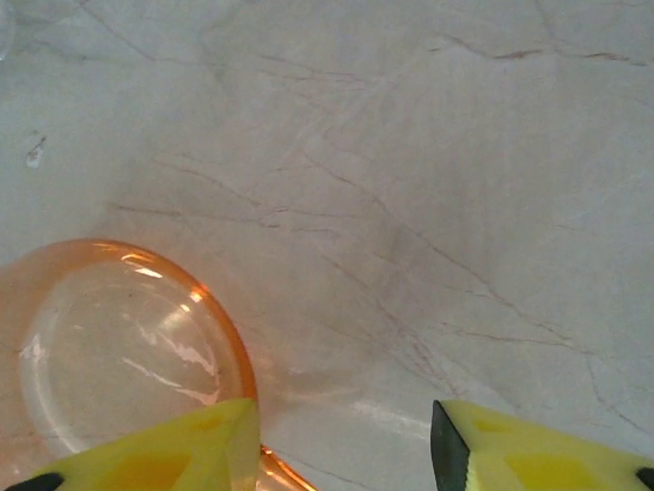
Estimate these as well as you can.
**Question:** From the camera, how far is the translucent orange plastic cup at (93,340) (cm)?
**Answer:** 16.6 centimetres

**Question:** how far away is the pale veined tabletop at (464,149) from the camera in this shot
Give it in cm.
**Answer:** 13.7 centimetres

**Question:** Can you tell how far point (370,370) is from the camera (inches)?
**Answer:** 5.9 inches

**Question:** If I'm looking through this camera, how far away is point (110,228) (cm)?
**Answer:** 16.2 centimetres

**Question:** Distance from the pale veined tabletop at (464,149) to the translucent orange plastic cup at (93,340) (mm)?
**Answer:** 140 millimetres

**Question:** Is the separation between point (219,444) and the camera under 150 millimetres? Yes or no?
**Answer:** yes

